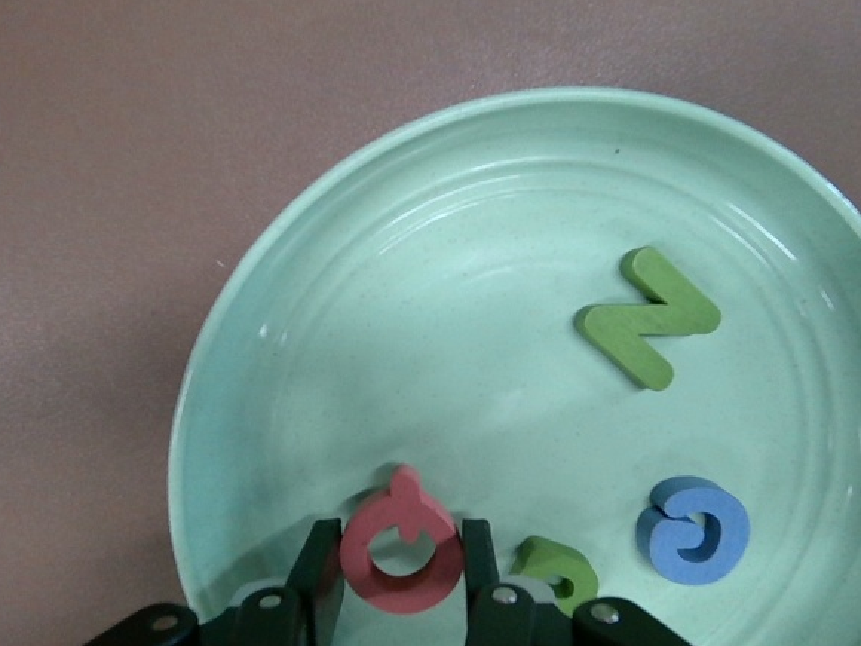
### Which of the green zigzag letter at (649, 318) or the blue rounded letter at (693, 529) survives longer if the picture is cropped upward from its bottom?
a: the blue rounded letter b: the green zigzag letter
b

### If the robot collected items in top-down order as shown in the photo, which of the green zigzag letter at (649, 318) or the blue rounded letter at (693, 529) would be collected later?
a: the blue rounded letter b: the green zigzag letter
a

